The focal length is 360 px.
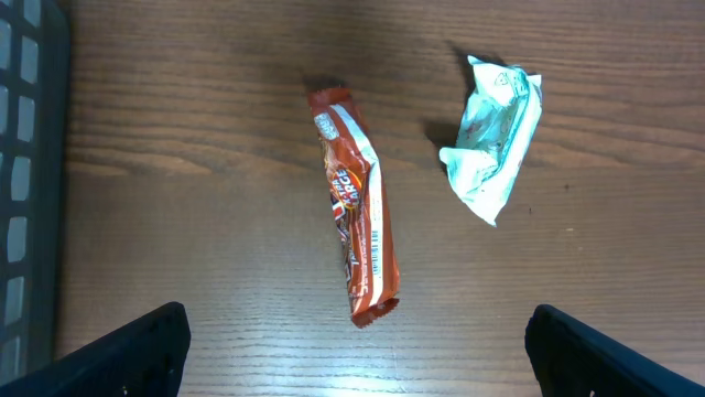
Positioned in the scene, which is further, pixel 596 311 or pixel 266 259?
pixel 596 311

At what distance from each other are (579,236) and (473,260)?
0.315ft

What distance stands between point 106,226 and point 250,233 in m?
0.106

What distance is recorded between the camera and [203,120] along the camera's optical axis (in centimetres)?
27.4

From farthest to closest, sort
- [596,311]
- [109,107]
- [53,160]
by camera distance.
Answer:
[596,311], [109,107], [53,160]

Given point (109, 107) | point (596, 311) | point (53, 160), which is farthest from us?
point (596, 311)

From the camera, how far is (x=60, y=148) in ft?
0.839

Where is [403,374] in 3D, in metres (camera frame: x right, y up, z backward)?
(0.037, -0.138, -0.282)

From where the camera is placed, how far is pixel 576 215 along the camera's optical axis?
30.0 cm

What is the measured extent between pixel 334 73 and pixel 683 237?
0.332m

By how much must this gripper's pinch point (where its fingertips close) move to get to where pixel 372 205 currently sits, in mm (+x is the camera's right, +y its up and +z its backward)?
(13, 29, -157)

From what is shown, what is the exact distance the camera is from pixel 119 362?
73 millimetres

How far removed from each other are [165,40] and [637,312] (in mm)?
445

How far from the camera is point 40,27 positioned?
222 mm

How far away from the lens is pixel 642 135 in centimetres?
30.9

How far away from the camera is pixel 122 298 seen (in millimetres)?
264

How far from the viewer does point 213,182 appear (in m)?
0.274

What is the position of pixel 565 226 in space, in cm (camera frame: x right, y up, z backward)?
(17.6, -2.3, -29.9)

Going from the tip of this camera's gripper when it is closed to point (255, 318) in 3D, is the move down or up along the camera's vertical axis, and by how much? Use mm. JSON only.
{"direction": "down", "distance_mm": 57}

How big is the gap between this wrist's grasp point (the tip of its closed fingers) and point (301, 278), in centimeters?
18.9

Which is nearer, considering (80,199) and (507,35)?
(80,199)

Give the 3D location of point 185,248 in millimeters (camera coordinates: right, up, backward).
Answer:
(-129, -37, -270)

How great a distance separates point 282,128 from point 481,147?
0.151 metres

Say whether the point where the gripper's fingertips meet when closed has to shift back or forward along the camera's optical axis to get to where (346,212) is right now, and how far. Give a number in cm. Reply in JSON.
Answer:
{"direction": "forward", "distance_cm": 16.7}

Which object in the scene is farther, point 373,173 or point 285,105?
point 285,105

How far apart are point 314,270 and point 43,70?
22.5cm

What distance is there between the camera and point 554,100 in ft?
0.992
